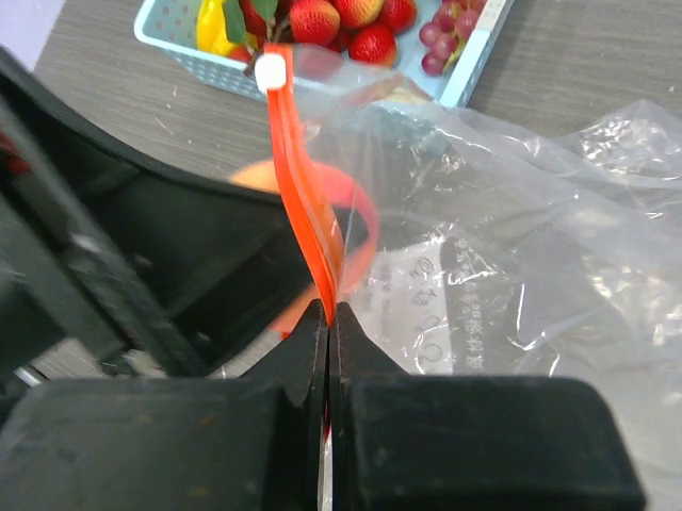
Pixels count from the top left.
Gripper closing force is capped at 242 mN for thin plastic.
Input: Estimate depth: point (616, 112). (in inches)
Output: approx. 11.8 in
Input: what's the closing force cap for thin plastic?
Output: 242 mN
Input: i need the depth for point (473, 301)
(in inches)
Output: approx. 12.7 in
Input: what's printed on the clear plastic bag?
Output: small symbols and lettering
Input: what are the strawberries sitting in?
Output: a light blue basket
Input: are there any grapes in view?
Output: Yes, there are reddish grapes at the top of the photo.
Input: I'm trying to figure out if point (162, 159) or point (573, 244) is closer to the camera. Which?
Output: point (573, 244)
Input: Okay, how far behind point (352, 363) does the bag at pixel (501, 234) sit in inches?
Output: approx. 9.1 in
